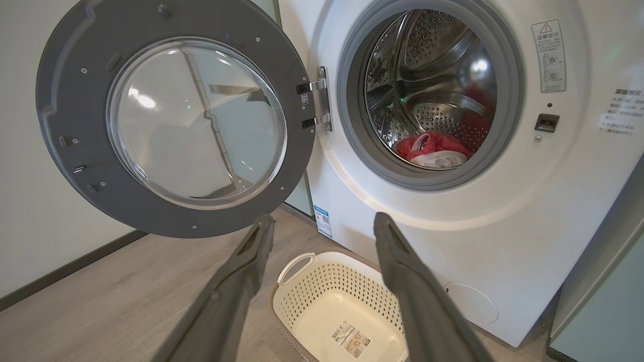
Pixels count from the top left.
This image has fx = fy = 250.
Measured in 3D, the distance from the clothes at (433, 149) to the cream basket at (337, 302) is 45.6 centimetres.
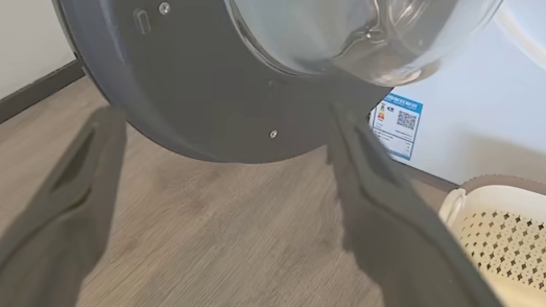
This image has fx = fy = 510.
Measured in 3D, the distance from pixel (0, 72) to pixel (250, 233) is 60.3 centimetres.
